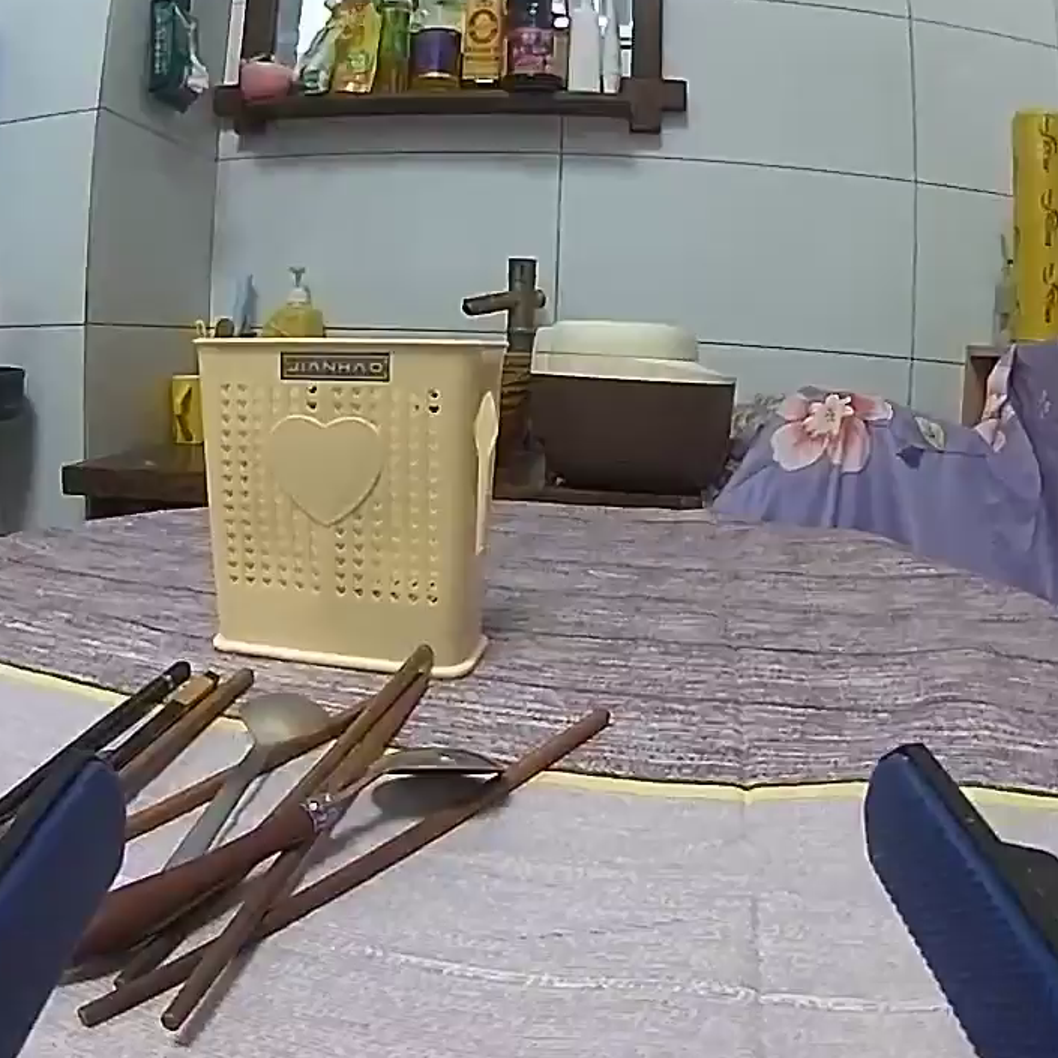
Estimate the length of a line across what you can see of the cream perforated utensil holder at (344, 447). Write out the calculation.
Real size ≈ 13.5 cm
Edges: (209, 503), (488, 510)
Apparent size = √((488 − 209)² + (510 − 503)²) = 279 px
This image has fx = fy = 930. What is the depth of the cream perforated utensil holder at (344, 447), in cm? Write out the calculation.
Depth = focal length × real size ÷ apparent size = 930 × 13.5 ÷ 279 = 45.0 cm
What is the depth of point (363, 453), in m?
0.410
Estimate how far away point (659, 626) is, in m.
0.507
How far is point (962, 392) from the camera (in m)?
1.388
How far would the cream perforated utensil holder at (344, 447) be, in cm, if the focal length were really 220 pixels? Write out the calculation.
Depth = focal length × real size ÷ apparent size = 220 × 13.5 ÷ 279 = 10.6 cm
